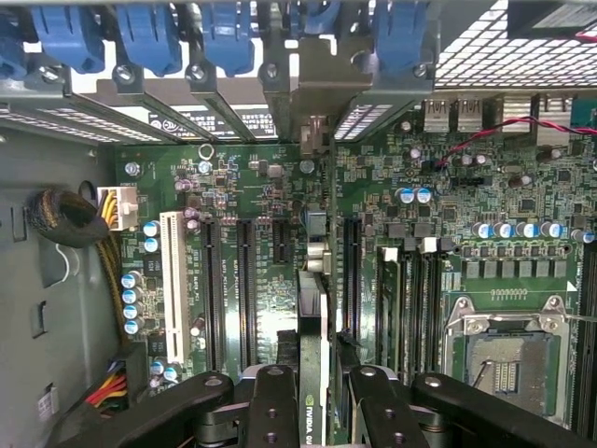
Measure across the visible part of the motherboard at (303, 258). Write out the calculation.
Real size ≈ 27.4 cm
Edges: (122, 244), (582, 281)
Size in pixels = √((582 − 122)² + (281 − 244)²) = 461 px
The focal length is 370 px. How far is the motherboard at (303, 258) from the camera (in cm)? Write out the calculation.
Depth = focal length × real size ÷ size in pixels = 370 × 27.4 ÷ 461 = 22.0 cm
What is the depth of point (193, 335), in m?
0.213
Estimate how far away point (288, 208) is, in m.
0.212
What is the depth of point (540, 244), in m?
0.215
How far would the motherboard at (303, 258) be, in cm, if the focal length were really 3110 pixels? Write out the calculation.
Depth = focal length × real size ÷ size in pixels = 3110 × 27.4 ÷ 461 = 184.8 cm
